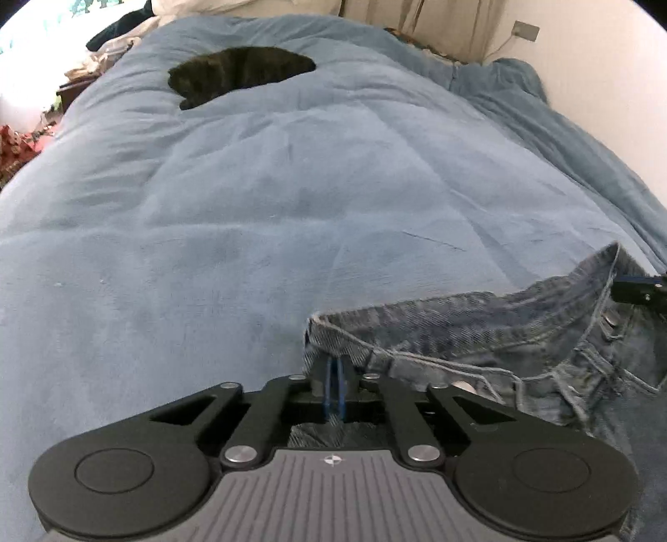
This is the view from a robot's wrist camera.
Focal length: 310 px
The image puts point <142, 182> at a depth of 26.3cm.
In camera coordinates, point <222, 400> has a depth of 8.5cm.
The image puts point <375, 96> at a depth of 47.1cm.
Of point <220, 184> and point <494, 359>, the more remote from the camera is point <220, 184>.
